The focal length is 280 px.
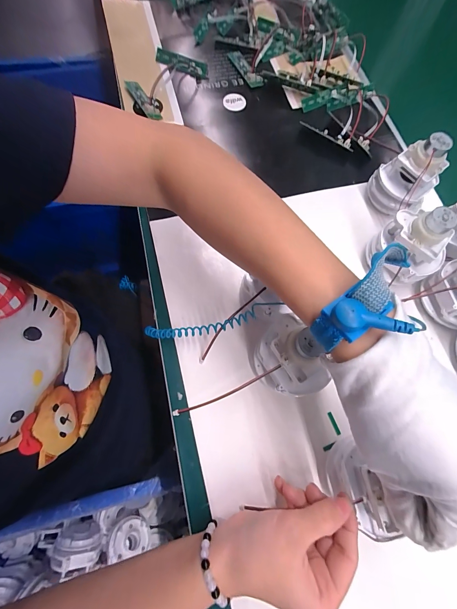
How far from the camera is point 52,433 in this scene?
0.942 feet

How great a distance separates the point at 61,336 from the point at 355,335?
28.7 cm

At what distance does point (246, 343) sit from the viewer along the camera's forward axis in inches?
11.36

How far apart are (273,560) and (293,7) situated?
762 millimetres

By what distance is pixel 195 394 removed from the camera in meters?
0.276

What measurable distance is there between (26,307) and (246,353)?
213mm

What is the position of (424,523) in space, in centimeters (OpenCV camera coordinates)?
(12.0, 13.4, 16.9)

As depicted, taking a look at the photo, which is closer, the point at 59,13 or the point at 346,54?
the point at 346,54

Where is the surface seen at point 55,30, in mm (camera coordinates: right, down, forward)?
(-530, -840, 846)

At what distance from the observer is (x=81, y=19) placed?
2.673 feet

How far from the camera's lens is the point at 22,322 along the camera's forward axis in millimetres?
253

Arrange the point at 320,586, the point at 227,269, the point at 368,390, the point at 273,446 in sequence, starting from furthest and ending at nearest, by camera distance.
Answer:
the point at 227,269, the point at 273,446, the point at 320,586, the point at 368,390

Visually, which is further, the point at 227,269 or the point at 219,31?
the point at 219,31

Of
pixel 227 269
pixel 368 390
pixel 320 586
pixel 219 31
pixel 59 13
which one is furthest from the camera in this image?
pixel 59 13

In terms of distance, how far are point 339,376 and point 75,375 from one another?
29.8cm

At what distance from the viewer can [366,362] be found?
0.466 feet

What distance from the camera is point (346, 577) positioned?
0.597ft

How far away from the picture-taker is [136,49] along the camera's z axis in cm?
42.2

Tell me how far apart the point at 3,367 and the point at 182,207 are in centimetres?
20.5

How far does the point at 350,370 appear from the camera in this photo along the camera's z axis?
147mm

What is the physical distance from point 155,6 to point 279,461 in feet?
2.390

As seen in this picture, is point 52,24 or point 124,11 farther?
point 52,24

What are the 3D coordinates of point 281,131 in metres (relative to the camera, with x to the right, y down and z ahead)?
(0.078, -0.257, 0.410)
